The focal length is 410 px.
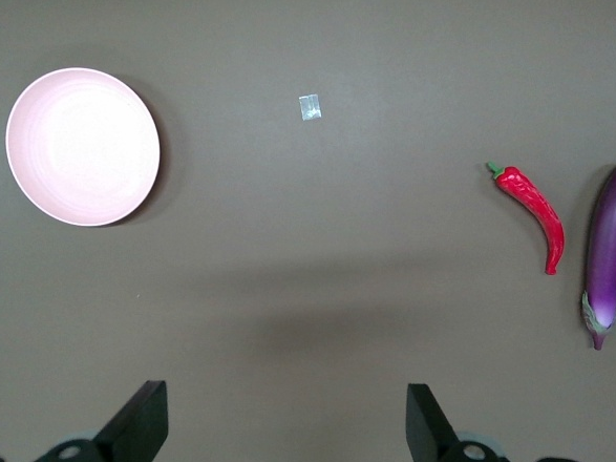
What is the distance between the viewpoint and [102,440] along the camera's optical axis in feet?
0.37

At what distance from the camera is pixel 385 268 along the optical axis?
551 mm

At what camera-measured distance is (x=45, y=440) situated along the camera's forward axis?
604mm

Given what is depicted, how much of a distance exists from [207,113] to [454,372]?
19.26 inches

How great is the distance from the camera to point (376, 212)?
0.54 m

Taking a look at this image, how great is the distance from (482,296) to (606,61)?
336 millimetres

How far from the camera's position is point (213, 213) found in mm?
550

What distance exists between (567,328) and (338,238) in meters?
0.34

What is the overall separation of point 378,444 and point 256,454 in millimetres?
180

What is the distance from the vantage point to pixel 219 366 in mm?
578

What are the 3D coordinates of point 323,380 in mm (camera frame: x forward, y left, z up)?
(574, -22, -213)

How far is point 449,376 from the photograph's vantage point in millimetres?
566

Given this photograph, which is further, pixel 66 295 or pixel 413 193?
pixel 66 295

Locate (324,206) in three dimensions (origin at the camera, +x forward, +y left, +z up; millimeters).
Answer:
(543, -22, 33)

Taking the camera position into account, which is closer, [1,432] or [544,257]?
[544,257]

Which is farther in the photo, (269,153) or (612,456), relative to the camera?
(612,456)

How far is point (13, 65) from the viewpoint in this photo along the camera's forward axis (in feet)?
1.75

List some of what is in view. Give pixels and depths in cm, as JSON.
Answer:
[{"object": "purple eggplant", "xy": [611, 246], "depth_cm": 50.3}, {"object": "red chili pepper", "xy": [535, 204], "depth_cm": 51.4}, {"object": "pink plate", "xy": [83, 145], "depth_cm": 53.9}, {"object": "small pale scrap", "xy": [310, 107], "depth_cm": 52.8}]
